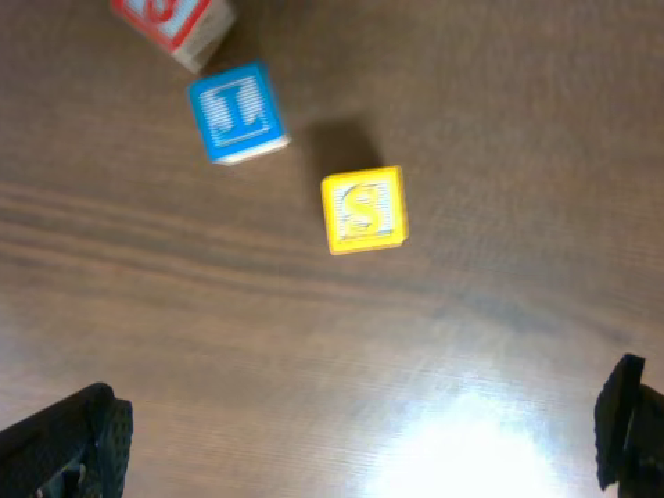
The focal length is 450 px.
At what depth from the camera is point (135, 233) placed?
214mm

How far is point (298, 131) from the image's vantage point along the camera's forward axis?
8.13 inches

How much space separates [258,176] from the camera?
210mm

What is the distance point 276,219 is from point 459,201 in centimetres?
8.6

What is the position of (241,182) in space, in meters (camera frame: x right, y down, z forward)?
(-0.042, -0.031, 0.210)

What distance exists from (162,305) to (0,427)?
10.7 centimetres

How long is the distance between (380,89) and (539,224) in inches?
3.86

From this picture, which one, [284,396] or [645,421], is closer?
[645,421]

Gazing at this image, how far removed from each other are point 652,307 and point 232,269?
20.6 cm

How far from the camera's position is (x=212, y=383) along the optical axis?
0.224 m

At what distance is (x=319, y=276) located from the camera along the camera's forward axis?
0.708 feet

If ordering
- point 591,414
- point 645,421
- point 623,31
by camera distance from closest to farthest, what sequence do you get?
point 645,421 < point 623,31 < point 591,414

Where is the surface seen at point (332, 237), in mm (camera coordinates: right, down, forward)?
(0, -4, 181)

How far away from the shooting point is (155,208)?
212 mm

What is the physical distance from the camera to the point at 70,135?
208mm

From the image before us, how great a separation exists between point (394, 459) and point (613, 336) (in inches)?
4.95

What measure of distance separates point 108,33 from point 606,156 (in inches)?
9.23

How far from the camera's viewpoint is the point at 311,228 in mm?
213

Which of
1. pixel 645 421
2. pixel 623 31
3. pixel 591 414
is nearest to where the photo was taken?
pixel 645 421

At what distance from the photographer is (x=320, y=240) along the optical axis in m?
0.213

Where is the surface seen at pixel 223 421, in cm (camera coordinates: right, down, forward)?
(-5.4, 8.6, 22.6)

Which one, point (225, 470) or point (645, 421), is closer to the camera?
point (645, 421)
